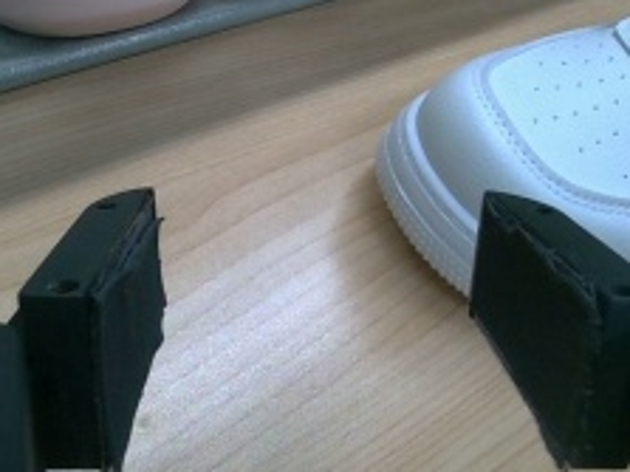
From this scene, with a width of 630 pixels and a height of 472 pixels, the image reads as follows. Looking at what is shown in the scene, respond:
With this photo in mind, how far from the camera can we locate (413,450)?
174 millimetres

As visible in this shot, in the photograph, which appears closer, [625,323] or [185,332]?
[625,323]

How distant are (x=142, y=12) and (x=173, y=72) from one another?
0.079ft

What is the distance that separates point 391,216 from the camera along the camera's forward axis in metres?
0.221

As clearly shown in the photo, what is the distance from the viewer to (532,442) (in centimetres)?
18.6

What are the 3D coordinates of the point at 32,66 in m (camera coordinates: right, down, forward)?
(-0.097, -0.058, 0.205)

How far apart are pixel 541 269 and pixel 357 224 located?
0.418ft

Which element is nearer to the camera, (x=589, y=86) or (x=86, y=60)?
(x=589, y=86)

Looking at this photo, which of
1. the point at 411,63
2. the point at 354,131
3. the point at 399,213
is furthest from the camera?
the point at 411,63

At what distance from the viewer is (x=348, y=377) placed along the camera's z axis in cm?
18.2

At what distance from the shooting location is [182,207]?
19.8 centimetres

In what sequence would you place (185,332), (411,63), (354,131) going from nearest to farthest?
(185,332) → (354,131) → (411,63)

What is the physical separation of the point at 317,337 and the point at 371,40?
149mm

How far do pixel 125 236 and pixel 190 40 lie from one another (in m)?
0.173

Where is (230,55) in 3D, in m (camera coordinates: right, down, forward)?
(-0.034, -0.072, 0.245)

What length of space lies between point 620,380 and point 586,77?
0.141m

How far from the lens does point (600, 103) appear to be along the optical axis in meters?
0.190

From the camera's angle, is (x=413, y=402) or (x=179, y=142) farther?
(x=179, y=142)

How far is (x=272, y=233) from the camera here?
0.203m

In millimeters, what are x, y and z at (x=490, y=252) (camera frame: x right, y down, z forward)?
(29, 3, 105)

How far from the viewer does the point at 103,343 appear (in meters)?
0.075

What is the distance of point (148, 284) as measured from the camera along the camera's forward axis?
0.097 metres

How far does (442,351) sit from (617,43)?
0.114 m
